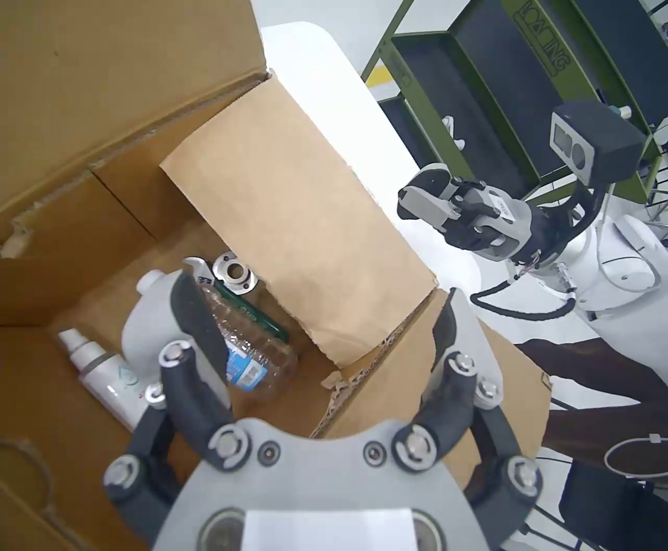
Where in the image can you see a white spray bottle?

(100,370)

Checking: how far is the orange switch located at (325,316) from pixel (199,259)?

I can't tell, because I don't see any orange switch.

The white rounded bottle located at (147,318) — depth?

8.6 centimeters from the camera.

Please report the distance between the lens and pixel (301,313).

Close to 20.4 centimeters.

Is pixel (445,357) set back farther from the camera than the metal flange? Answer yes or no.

no

